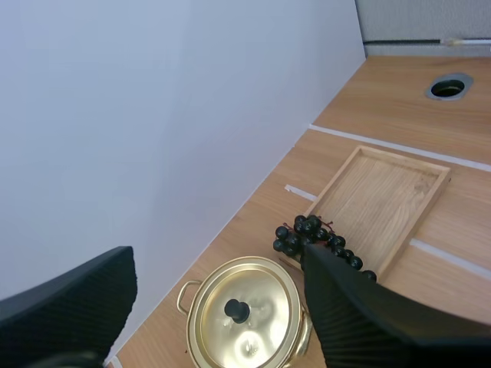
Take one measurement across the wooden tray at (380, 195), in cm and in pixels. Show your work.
Real span ~ 16.3 cm
Endpoints: (336, 172), (417, 226)
Apparent span = sqrt((417 - 336)**2 + (226 - 172)**2) = 97 px
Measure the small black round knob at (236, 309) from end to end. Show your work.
Real span ~ 3.4 cm
Endpoints: (228, 301), (246, 318)
Apparent span = sqrt((246 - 228)**2 + (318 - 301)**2) = 25 px
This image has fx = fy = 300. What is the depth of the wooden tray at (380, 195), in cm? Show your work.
Distance from the camera = focal length * real span / apparent span = 300 * 16.3 / 97 = 50.4 cm
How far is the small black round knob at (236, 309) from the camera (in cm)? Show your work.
Distance from the camera = focal length * real span / apparent span = 300 * 3.4 / 25 = 40.8 cm
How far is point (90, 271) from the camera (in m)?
0.088
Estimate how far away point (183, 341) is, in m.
0.499
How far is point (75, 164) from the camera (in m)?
0.390
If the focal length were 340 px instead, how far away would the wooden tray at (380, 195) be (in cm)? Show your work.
Distance from the camera = focal length * real span / apparent span = 340 * 16.3 / 97 = 57.1 cm
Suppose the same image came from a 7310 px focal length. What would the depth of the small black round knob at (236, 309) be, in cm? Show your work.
Distance from the camera = focal length * real span / apparent span = 7310 * 3.4 / 25 = 994.2 cm
